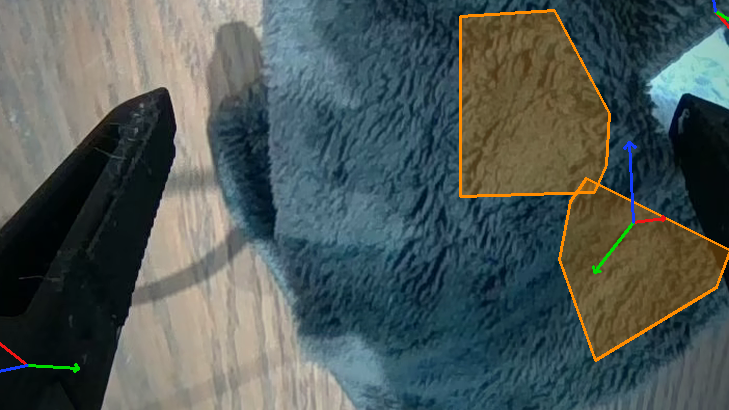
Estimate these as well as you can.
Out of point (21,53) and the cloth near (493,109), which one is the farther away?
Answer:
point (21,53)
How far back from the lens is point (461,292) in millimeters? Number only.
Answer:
143
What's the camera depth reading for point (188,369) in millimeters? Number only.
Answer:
218
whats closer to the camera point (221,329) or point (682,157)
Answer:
point (682,157)
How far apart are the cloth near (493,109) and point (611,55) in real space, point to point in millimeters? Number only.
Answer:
22
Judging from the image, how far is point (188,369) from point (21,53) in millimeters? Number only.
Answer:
107
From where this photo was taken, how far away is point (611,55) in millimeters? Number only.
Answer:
117
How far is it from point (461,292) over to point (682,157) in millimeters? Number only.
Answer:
51
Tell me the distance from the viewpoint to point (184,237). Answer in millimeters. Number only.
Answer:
194
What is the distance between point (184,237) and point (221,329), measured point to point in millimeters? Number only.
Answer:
33
